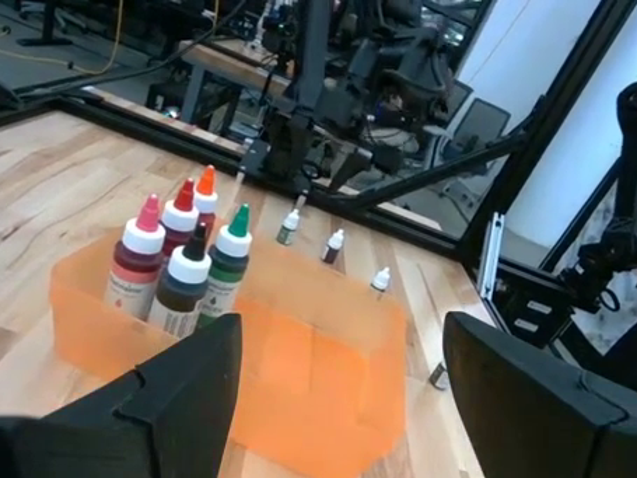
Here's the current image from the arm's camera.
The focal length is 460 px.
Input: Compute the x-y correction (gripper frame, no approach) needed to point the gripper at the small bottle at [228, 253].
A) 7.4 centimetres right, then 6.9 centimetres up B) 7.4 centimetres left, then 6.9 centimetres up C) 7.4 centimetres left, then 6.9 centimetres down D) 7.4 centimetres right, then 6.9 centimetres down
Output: C) 7.4 centimetres left, then 6.9 centimetres down
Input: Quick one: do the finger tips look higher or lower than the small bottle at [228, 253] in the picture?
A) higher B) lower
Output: B) lower
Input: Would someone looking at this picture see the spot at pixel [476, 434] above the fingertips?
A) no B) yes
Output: A) no
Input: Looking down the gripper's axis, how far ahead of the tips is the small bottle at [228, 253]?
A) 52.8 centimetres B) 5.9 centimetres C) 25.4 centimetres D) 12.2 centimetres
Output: C) 25.4 centimetres
